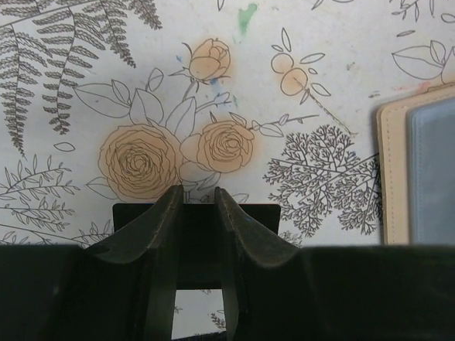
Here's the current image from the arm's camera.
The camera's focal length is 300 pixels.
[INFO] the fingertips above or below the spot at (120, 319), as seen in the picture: above
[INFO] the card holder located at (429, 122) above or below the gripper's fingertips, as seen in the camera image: above
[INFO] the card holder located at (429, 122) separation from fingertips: 11.1 cm
